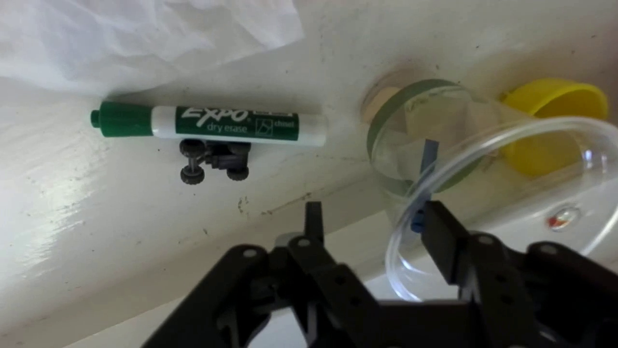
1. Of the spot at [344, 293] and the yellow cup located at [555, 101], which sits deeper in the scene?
The yellow cup located at [555, 101] is further.
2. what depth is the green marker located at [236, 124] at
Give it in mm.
Around 189 mm.
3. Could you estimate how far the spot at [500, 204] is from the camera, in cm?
About 18.8 cm from the camera.
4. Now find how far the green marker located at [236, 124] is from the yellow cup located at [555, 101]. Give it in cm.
About 18.6 cm.
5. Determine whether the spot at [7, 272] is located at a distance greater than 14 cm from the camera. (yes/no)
Yes
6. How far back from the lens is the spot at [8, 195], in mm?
I'd estimate 208 mm.
